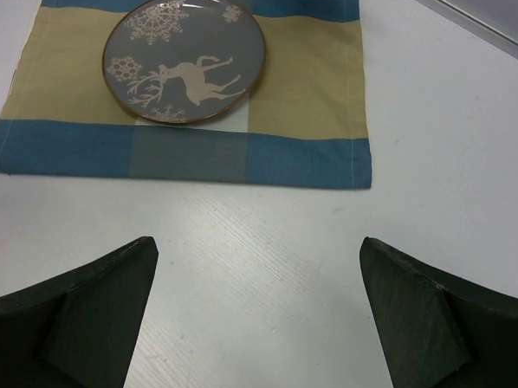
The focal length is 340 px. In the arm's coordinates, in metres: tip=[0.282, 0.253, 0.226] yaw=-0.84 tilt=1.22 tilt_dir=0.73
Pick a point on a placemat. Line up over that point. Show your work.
Placemat: pixel (298, 132)
Going straight down, the gripper lands at: (259, 291)
Error right in the image ≈ 0.048 m
Error up in the image ≈ 0.188 m
Image right, in the arm's axes = (cos(yaw), sin(yaw)) = (cos(-0.84), sin(-0.84)) = (0.667, -0.745)
Image up, in the arm's axes = (-sin(yaw), cos(yaw)) = (0.745, 0.667)
Move = error right · image right + error up · image up = 0.048 · (0.667, -0.745) + 0.188 · (0.745, 0.667) = (0.172, 0.090) m
New position = tip + move = (0.282, 0.253) + (0.172, 0.090) = (0.454, 0.343) m
Distance to move = √(0.172² + 0.090²) = 0.194 m
Lined up to begin with (within 0.02 m)? 0.194 ≥ 0.02, so no
